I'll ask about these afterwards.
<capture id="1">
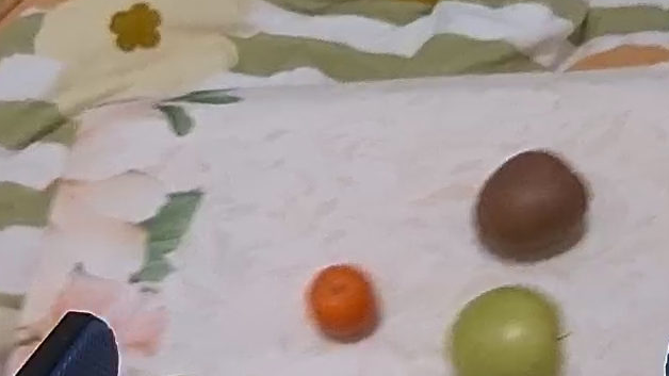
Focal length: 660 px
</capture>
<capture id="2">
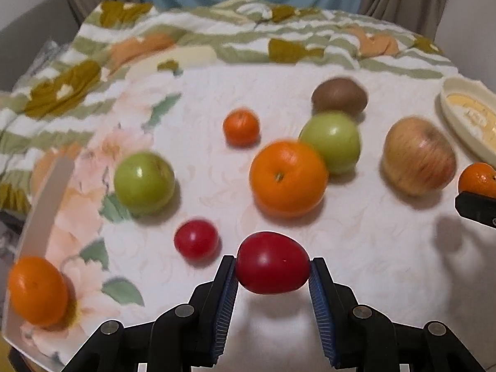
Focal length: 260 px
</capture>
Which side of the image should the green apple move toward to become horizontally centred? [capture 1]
Left
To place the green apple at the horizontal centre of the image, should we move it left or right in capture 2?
Left
